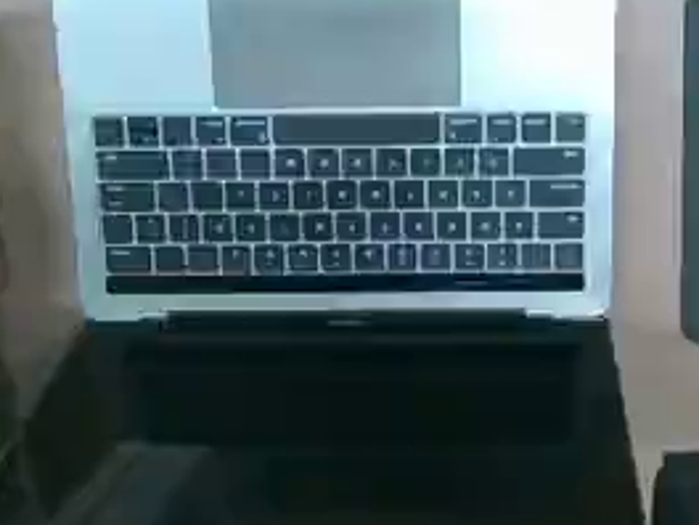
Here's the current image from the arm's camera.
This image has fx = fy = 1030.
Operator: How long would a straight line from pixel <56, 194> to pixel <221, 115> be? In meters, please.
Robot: 0.108 m
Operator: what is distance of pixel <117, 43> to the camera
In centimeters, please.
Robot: 57.6 cm
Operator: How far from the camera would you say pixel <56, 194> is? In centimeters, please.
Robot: 61.2 cm
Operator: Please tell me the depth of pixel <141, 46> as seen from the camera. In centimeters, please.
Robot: 57.5 cm
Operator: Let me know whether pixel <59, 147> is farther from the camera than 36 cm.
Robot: yes
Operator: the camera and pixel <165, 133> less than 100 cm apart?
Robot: yes
